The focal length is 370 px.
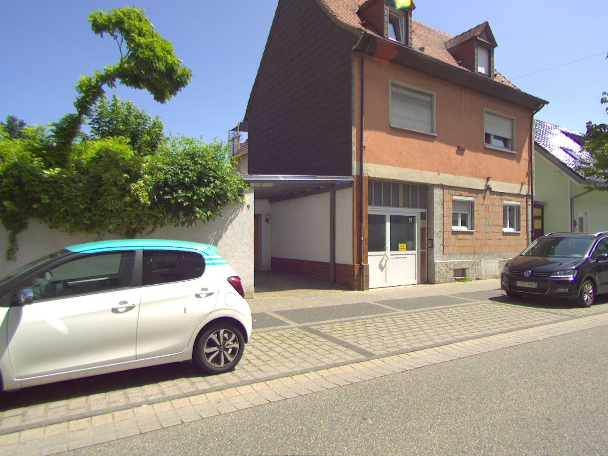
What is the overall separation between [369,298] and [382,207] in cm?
373

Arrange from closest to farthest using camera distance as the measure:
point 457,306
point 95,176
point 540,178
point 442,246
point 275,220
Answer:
point 95,176 → point 457,306 → point 442,246 → point 275,220 → point 540,178

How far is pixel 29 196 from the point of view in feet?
21.4

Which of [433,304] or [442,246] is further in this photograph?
[442,246]

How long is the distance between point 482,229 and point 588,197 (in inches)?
364

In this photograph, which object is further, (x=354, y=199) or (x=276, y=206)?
(x=276, y=206)

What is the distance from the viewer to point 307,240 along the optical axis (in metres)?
12.6

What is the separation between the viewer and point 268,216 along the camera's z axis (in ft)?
49.0

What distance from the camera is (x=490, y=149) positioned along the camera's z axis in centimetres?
1463

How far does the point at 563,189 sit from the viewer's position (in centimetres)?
1811

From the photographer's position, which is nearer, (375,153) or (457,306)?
(457,306)

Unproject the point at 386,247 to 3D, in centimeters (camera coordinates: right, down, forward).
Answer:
(262, 61, 1201)

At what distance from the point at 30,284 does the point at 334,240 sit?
8.85 meters

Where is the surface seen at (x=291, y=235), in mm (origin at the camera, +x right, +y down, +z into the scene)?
(-457, 250, 13475)

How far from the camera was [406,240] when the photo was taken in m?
12.9

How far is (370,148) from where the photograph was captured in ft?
36.8

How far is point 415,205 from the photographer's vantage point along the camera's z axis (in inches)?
501

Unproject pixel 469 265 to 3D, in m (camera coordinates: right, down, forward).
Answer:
(6.03, 1.32, 13.87)

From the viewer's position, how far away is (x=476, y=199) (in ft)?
46.7

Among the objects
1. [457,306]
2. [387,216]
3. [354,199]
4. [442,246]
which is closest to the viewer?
[457,306]

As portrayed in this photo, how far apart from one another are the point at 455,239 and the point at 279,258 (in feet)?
21.1

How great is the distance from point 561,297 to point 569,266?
1279mm

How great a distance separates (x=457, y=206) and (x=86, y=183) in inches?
464
